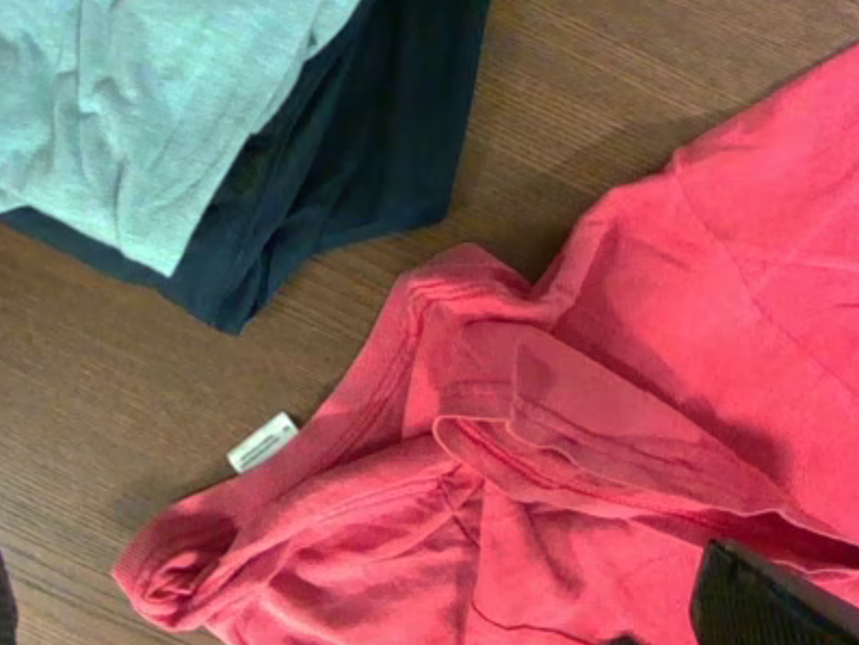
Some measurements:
Operator: Sideways adjustment for the small white tag? In cm, please. Round it. Spell it out.
Robot: four centimetres left
Operator: lateral/vertical alignment correction for the light blue-grey fabric at 81,61
In cm, please. Round it. Spell it out.
Robot: nine centimetres left, then five centimetres up
Operator: Is the red cloth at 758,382 positioned to the left or right of the gripper in this frame?
Robot: right
Operator: Is the gripper pointing at the dark blue garment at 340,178 tightly enough, meaning within 2.1 centimetres? Write 1 for yes and 0 for no.
Robot: 1
Operator: How far forward until the jaws are level with the light blue-grey fabric at 81,61? In cm, please. Round it. Spell it out.
Robot: eighteen centimetres
